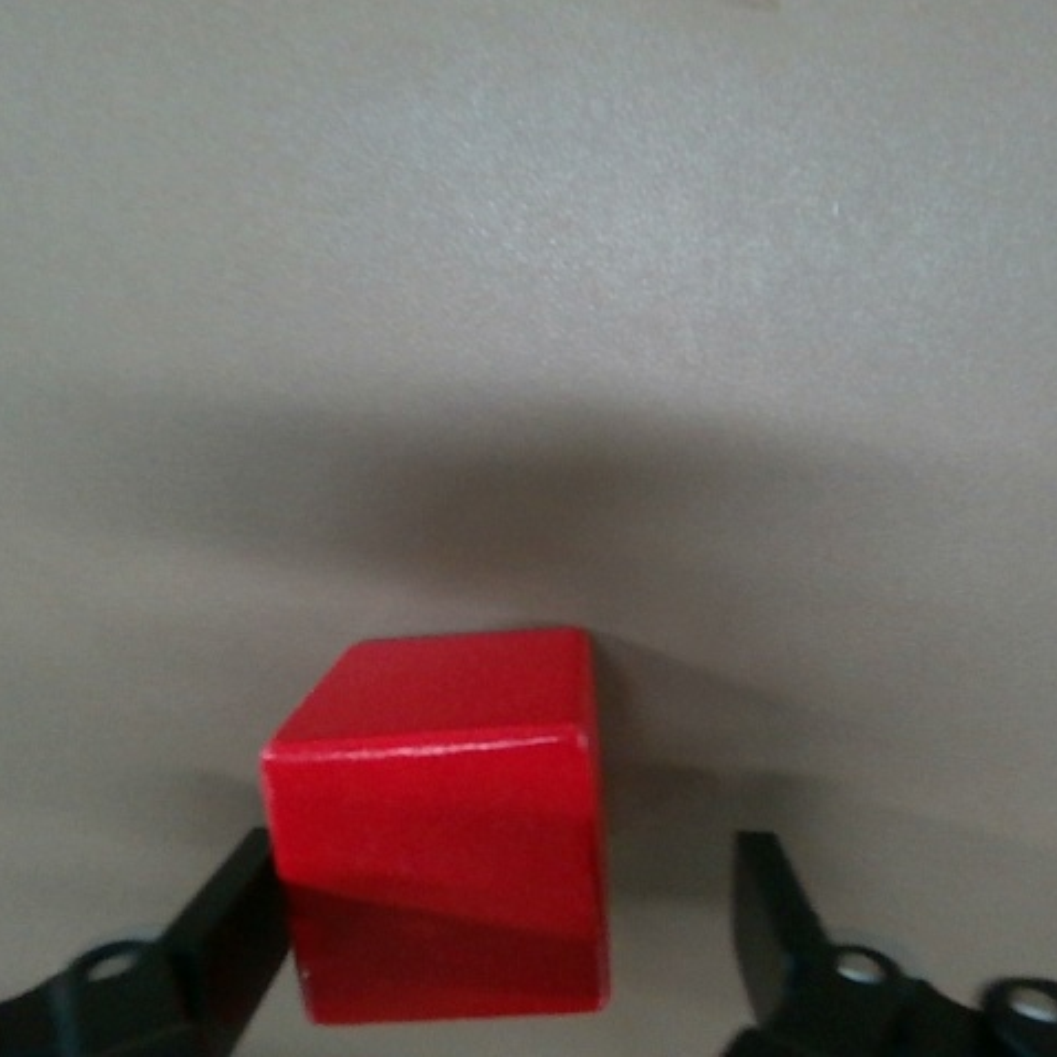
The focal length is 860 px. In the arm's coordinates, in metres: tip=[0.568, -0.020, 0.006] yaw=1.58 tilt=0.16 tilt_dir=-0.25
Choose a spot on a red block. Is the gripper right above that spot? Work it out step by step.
Red block: at (432, 779)
Where the gripper would land: (514, 859)
Gap right in the image ~ -0.008 m
Gap up in the image ~ 0.035 m
Image right, in the arm's axes = (cos(yaw), sin(yaw)) = (cos(1.58), sin(1.58)) = (-0.009, 1.000)
Image up, in the arm's axes = (-sin(yaw), cos(yaw)) = (-1.000, -0.009)
Move = gap right * image right + gap up * image up = -0.008 * (-0.009, 1.000) + 0.035 * (-1.000, -0.009) = (-0.035, -0.008) m
Target = tip + move = (0.568, -0.020) + (-0.035, -0.008) = (0.533, -0.028) m
Length of the move = sqrt((-0.035)**2 + (-0.008)**2) = 0.036 m
Lined up (within 0.02 m)? 0.036 >= 0.02, so no
